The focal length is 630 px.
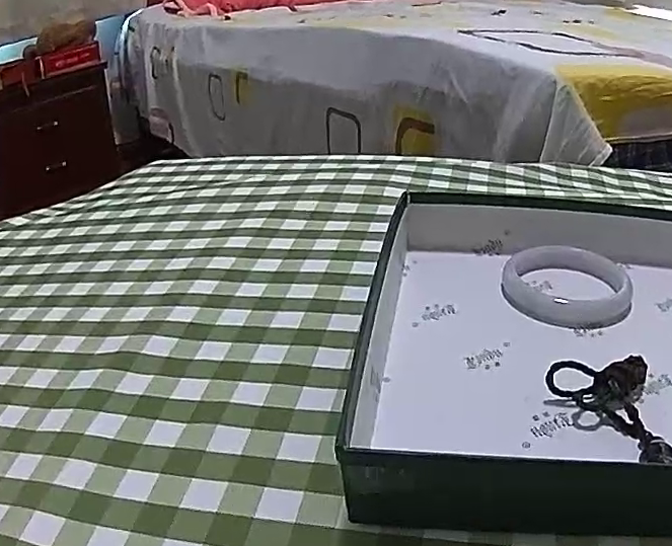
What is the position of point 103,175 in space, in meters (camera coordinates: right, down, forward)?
(-0.828, -0.376, 2.110)

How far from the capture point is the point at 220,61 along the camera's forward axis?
135.8cm

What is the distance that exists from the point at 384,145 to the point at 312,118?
209mm

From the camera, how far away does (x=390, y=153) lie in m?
0.852

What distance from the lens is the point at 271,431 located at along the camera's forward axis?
23.9cm

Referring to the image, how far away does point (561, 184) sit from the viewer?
49.3 cm

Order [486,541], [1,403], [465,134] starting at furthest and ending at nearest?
[465,134]
[1,403]
[486,541]

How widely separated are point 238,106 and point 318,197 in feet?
3.036

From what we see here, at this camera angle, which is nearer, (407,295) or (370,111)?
(407,295)

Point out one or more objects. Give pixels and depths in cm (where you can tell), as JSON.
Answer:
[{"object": "dark cord charm", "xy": [603, 394]}, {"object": "bed", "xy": [463, 78], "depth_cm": 70.0}, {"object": "wooden nightstand", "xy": [46, 125], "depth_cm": 192.3}, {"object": "white bangle", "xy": [568, 282]}, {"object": "green checked cloth", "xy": [57, 394], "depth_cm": 27.4}]

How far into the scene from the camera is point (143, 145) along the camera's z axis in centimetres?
230.9

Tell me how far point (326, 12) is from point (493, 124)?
1108 millimetres

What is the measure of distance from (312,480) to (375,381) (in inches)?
1.99

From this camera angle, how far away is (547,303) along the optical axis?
28.7cm

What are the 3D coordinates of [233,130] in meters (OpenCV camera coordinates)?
(-0.230, -0.323, 1.353)

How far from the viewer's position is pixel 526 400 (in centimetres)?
24.0

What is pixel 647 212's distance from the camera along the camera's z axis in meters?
0.330

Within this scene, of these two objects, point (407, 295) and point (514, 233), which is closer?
point (407, 295)
